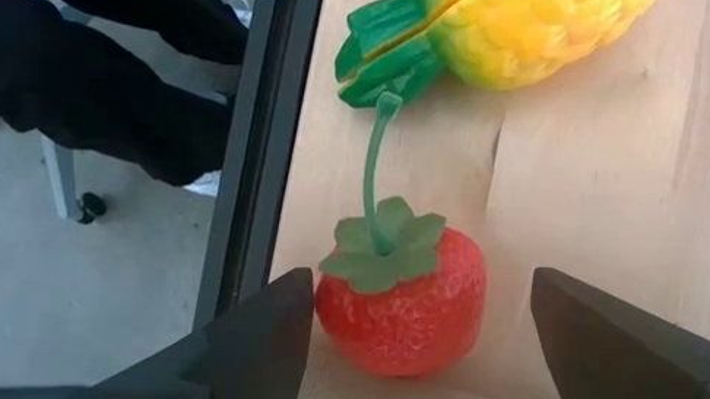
In the actual world, pixel (158, 285) is how far from the dark metal rail at (265, 110)? Answer: ~38.7 inches
What's the range from the camera to the dark metal rail at (265, 110)? Answer: ~5.6 inches
Which is closer to where the photo was taken from, pixel (227, 192) or pixel (79, 214)? Answer: pixel (227, 192)
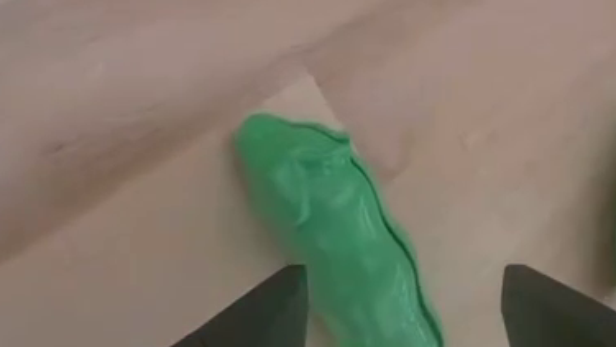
In the actual world, the bumpy green pod at (340, 273) is how far from pixel (491, 237)? Answer: ~2.6 inches
What's the range from the camera to the bumpy green pod at (340, 273)? Answer: ~5.3 inches
Which is closer to where the photo was taken from, pixel (491, 237) or pixel (40, 53)? Answer: pixel (40, 53)
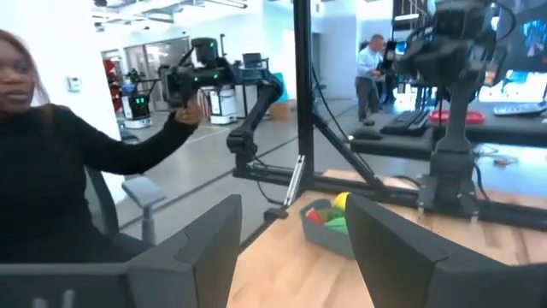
In the actual world, pixel (309, 75) is how far from the person at (51, 180)? Answer: ~29.0 inches
What's the range from the camera to pixel (293, 229)? Answer: ~25.3 inches
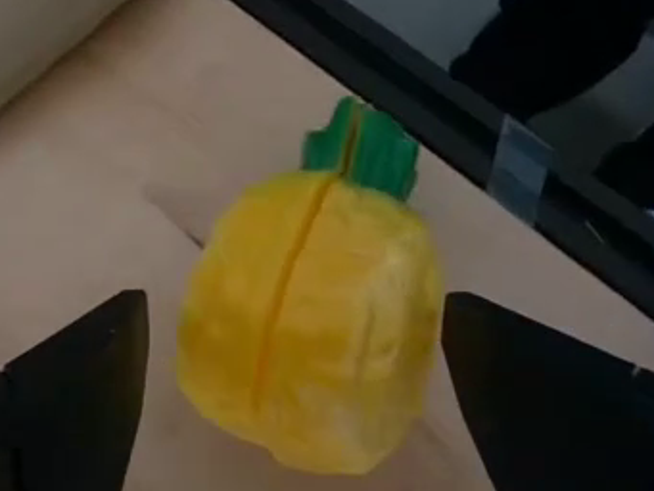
In the actual world, the yellow toy pineapple at (309, 327) is how far from pixel (445, 45)? Answer: ~42.1 inches
What's the range from the camera to pixel (445, 45)? Answer: ~42.9 inches
